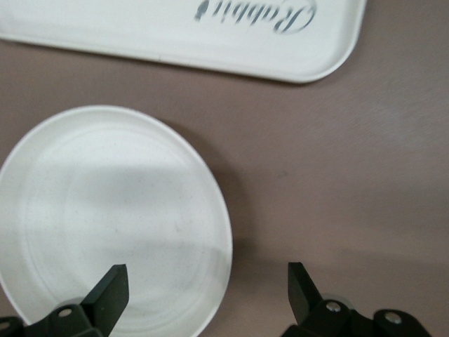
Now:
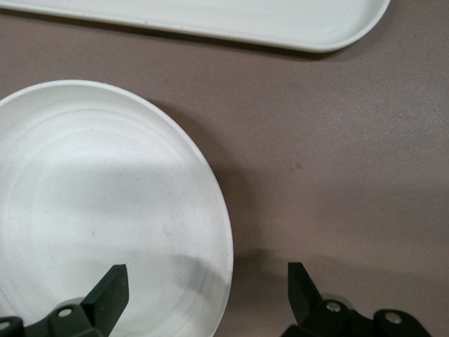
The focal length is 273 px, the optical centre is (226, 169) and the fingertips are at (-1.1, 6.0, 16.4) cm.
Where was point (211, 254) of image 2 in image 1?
[214, 246]
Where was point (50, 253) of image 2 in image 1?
[80, 247]
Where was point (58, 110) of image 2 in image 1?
[87, 129]
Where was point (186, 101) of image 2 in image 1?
[192, 120]
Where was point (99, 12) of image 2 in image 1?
[121, 49]
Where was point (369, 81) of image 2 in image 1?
[342, 104]
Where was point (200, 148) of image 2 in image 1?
[205, 159]
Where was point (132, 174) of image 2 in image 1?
[149, 180]
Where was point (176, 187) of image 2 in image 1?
[185, 191]
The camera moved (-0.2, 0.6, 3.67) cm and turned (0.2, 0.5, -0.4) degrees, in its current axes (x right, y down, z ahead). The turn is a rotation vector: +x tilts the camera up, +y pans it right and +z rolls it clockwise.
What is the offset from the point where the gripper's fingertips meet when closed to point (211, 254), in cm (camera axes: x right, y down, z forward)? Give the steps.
Match in image 1: (214, 246)
Lens distortion: small
With the camera's turn undone = (214, 246) rotated by (-0.2, -0.5, 0.4) degrees = (211, 247)
Disparity in y = 247 - 254 = -7 px, too small to triangulate
Depth ≈ 16.6 cm
Right of the camera = (x - centre x) · depth / focal length = (211 - 226) · 16.6 / 273 = -0.9 cm
Down from the camera = (y - centre y) · depth / focal length = (254 - 169) · 16.6 / 273 = 5.2 cm
Offset = (right, down, depth) - fingertips = (-0.9, 5.2, 16.6) - (-1.1, 6.0, 16.4) = (0.2, -0.8, 0.2) cm
Between the fingers? yes
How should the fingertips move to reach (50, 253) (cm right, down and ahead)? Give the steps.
Match in image 1: (80, 247)
Lens distortion: small
With the camera's turn undone = (80, 247) rotated by (-0.2, -0.5, 0.4) degrees = (76, 247)
Disparity in x = 76 - 50 = 26 px
Pixels from centre = 76 - 226 = -150 px
Depth = (focal length · move right - pixels from centre · move ahead) / disparity = (273 · (-0.2) - (-150) · 3.67) / 26 = (-54.6 - (-550.5)) / 26 = 495.9 / 26 = 19.1 cm
Right of the camera ≈ -12.5 cm
Down from the camera ≈ 5.9 cm
Offset = (right, down, depth) - fingertips = (-12.5, 5.9, 19.1) - (-1.1, 6.0, 16.4) = (-11.4, -0.1, 2.7) cm
Between the fingers? no
